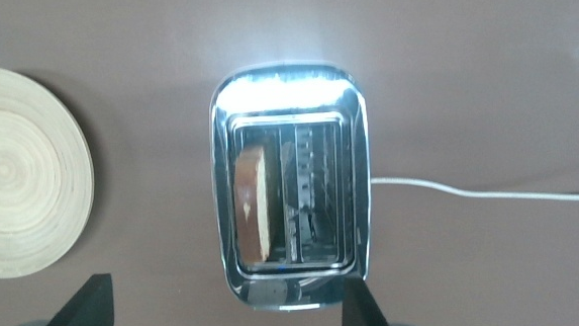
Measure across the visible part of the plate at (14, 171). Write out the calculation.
True span ≈ 29.9 cm
Edge pixels: (13, 72), (13, 276)
Span in the image = 276 − 72 = 204 px
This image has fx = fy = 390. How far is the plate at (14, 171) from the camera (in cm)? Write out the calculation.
Distance from the camera = focal length × true span ÷ span in the image = 390 × 29.9 ÷ 204 = 57.2 cm
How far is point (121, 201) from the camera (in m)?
0.59
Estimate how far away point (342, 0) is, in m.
0.53
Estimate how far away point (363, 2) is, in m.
0.53
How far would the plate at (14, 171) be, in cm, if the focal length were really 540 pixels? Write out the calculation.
Distance from the camera = focal length × true span ÷ span in the image = 540 × 29.9 ÷ 204 = 79.1 cm
